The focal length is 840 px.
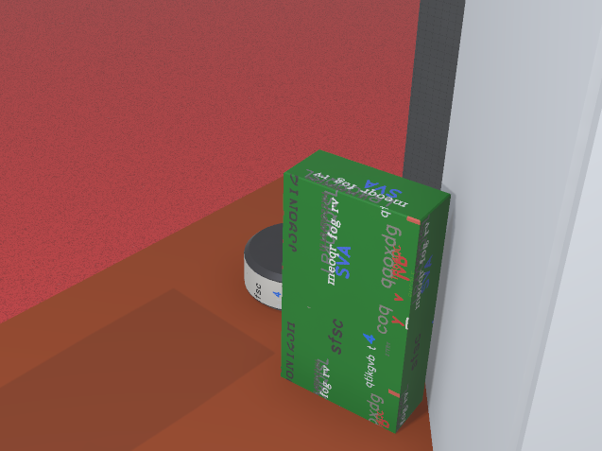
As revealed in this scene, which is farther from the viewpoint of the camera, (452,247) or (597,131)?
(452,247)

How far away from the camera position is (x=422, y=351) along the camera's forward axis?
537 mm

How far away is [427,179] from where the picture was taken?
102.1 centimetres

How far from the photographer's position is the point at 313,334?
54.9cm

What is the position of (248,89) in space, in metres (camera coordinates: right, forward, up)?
(-0.169, 2.688, 0.436)

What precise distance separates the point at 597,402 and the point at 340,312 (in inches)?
9.22

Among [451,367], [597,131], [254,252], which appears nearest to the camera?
[597,131]

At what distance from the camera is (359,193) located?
1.579 feet

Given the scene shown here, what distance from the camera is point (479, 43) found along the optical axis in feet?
1.42

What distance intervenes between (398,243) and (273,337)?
186mm

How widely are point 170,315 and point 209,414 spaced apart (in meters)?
0.11

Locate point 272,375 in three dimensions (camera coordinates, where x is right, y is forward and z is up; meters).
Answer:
(-0.020, 0.590, -0.106)

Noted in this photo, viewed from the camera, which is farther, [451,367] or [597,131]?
[451,367]

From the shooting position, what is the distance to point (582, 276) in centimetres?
27.7

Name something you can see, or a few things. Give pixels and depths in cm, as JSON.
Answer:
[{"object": "box", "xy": [359, 285], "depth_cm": 50.5}]

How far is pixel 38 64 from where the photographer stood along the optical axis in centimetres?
281.6

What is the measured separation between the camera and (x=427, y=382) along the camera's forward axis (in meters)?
0.57

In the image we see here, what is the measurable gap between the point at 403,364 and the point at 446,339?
0.03m
